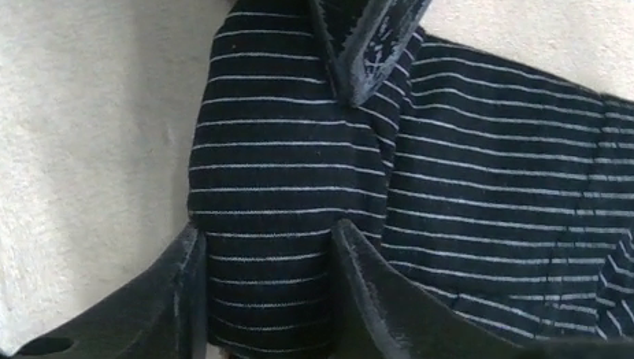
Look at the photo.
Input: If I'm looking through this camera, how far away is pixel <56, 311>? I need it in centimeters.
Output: 14.3 centimeters, roughly.
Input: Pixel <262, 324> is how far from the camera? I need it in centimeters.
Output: The camera is 13.7 centimeters from pixel <262, 324>.
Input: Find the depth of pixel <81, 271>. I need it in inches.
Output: Pixel <81, 271> sits about 5.7 inches away.
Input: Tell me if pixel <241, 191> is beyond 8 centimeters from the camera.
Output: yep
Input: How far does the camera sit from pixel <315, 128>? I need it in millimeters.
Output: The camera is 137 millimeters from pixel <315, 128>.
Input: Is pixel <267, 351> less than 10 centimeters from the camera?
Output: nope
